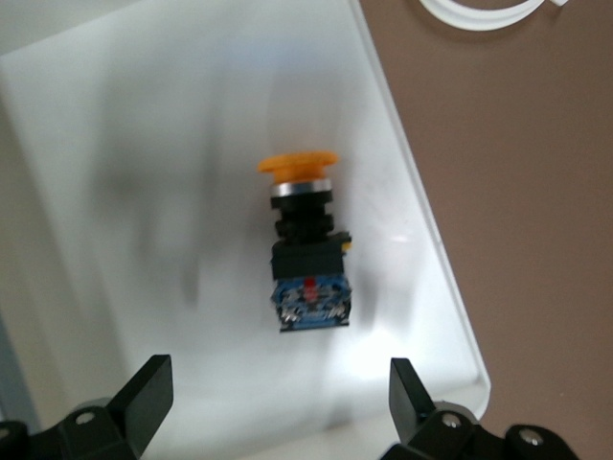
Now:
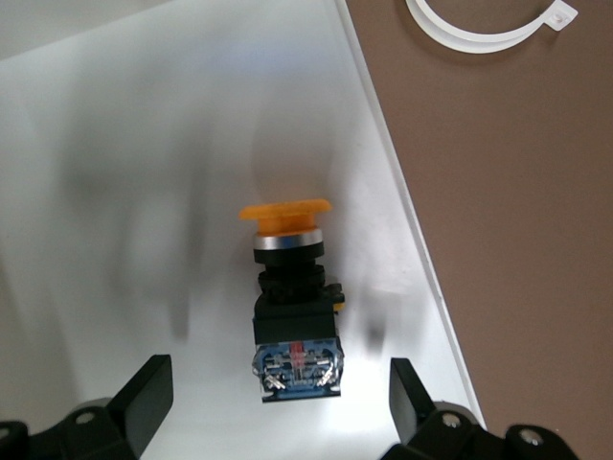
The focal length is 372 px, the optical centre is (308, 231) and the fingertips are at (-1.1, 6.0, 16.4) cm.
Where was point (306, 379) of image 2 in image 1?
[319, 311]
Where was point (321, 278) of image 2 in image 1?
[330, 222]
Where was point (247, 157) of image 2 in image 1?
[261, 121]
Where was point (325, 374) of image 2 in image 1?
[335, 306]
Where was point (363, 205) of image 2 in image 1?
[368, 161]
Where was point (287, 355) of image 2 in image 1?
[301, 289]
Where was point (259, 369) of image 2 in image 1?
[276, 302]
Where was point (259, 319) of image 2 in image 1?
[277, 257]
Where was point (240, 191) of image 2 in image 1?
[256, 151]
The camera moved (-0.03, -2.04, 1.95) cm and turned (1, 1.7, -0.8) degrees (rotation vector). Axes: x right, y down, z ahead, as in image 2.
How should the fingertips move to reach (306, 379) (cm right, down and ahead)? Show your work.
Match in image 1: (319, 311)
Lens distortion: small
Corrected for the turn = (319, 311) rotated by (-1, -1.7, 0.8) degrees = (307, 318)
Shift in y = 318 - 379 = -61 px
Pixels from centre = 318 - 231 = 87 px
Depth = (focal length * move down - pixels from centre * move ahead) / shift = (372 * (-2.04) - 87 * 1.95) / (-61) = (-758.88 - 169.65) / (-61) = -928.53 / (-61) = 15.2 cm
Right of the camera = (x - centre x) * depth / focal length = (306 - 308) * 15.2 / 372 = -0.1 cm
Down from the camera = (y - centre y) * depth / focal length = (379 - 231) * 15.2 / 372 = 6.0 cm
Offset = (right, down, depth) - fingertips = (-0.1, 6.0, 15.2) - (-1.1, 6.0, 16.4) = (1.0, 0.0, -1.2) cm
Between the fingers? yes
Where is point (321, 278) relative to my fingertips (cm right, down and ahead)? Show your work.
Match in image 1: (330, 222)
Lens distortion: small
Corrected for the turn = (330, 222) rotated by (-1, -1.7, 0.8) degrees = (319, 229)
Shift in y = 229 - 278 = -49 px
Pixels from centre = 229 - 231 = -2 px
Depth = (focal length * move down - pixels from centre * move ahead) / shift = (372 * (-2.04) - (-2) * 1.95) / (-49) = (-758.88 - (-3.9)) / (-49) = -754.98 / (-49) = 15.4 cm
Right of the camera = (x - centre x) * depth / focal length = (321 - 308) * 15.4 / 372 = 0.5 cm
Down from the camera = (y - centre y) * depth / focal length = (278 - 231) * 15.4 / 372 = 1.9 cm
Offset = (right, down, depth) - fingertips = (0.5, 1.9, 15.4) - (-1.1, 6.0, 16.4) = (1.6, -4.1, -1.0) cm
Between the fingers? no
